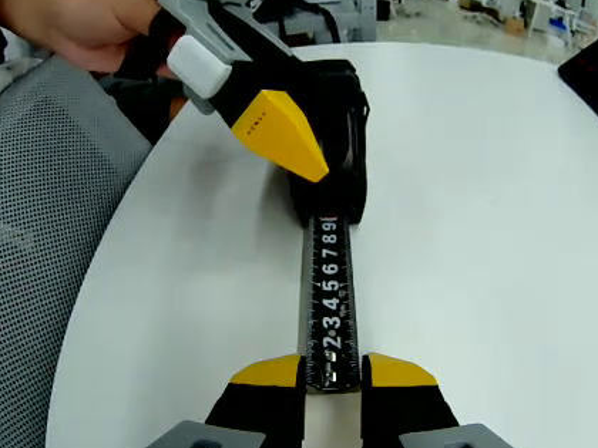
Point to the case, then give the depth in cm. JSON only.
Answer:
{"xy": [338, 135], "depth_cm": 17.0}

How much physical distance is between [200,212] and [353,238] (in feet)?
0.39

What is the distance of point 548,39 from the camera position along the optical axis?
94.28 inches

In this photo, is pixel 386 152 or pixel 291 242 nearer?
pixel 291 242

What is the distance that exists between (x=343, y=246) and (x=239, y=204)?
94 millimetres

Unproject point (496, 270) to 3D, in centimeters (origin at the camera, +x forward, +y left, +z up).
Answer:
(15.4, -11.9, -3.1)

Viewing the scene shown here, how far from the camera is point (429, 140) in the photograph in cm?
24.1

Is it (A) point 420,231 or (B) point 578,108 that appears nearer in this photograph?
(A) point 420,231

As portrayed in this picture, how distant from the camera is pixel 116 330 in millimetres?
166

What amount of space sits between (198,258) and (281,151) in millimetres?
99

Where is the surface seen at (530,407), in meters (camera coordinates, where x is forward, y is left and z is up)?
(0.099, -0.114, -0.099)

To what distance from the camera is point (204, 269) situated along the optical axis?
19.0 cm

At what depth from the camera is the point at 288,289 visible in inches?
6.81

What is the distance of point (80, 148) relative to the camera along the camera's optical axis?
234mm

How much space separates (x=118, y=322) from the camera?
0.559 feet

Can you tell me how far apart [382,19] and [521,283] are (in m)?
3.86

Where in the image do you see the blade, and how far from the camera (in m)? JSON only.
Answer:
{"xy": [331, 302], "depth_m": 0.135}

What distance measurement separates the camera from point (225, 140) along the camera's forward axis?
286 mm

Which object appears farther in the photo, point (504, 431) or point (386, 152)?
point (386, 152)
